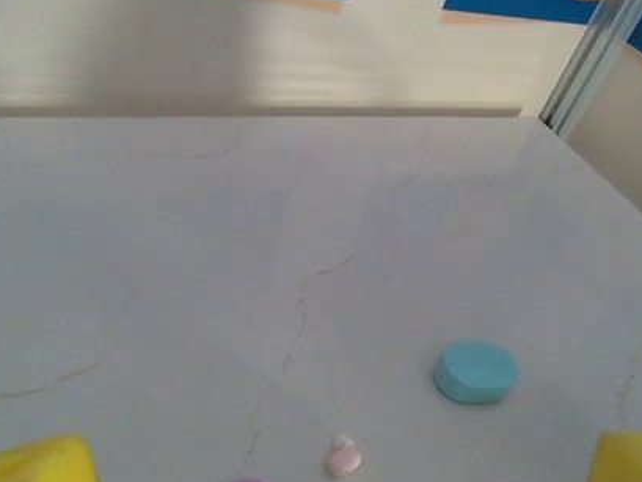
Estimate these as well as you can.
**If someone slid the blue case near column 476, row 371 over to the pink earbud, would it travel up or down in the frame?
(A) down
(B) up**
A

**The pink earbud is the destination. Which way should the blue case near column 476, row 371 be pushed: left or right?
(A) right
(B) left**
B

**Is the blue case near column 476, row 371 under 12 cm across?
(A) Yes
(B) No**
A

